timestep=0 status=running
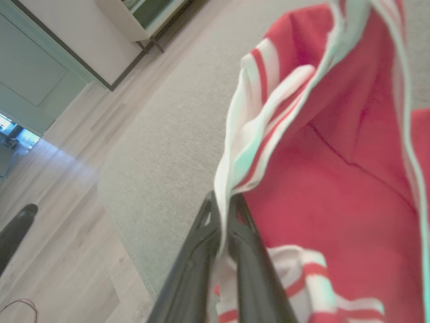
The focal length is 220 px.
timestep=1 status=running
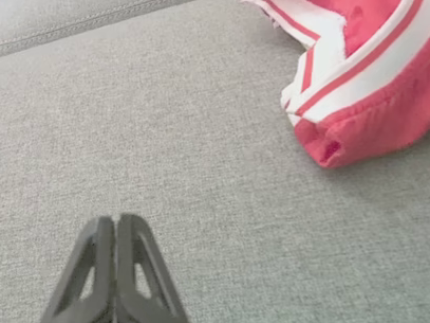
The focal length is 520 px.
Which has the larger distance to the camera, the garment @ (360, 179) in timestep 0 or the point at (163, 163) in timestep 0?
the point at (163, 163) in timestep 0

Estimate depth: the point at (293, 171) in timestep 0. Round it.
16 cm

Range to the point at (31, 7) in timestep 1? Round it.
64 cm

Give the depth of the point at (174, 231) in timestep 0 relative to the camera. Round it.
24 cm

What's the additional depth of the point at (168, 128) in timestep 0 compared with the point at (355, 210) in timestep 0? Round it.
23 cm

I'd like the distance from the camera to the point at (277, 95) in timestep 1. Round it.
29 cm

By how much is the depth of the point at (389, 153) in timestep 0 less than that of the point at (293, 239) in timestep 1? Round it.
8 cm

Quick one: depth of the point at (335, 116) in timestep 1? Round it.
22 cm

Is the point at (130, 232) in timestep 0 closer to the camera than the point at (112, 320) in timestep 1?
no

